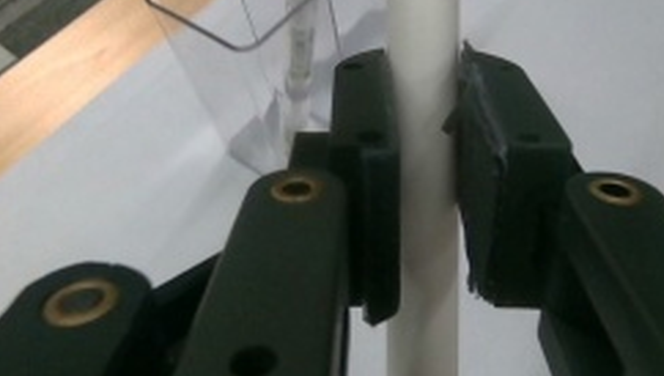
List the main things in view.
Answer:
black gripper jaws, white rod, clear container, bent wire, pale surface
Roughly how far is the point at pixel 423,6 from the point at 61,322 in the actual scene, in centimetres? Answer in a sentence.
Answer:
The Euclidean distance from the point at pixel 423,6 to the point at 61,322 measures 7.2 cm.
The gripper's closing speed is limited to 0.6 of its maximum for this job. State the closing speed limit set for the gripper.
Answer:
The closing speed limit is 0.6 of the gripper's maximum.
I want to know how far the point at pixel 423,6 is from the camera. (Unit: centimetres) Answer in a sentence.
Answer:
In this image, the depth of the point at pixel 423,6 is roughly 9.9 cm.
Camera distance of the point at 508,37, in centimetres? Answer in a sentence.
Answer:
Seen from the camera, the point at 508,37 lies at a depth of 32.5 cm.
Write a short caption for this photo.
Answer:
Black gripper around a white rod
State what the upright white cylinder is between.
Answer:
The white cylinder is between the two black gripper jaws.
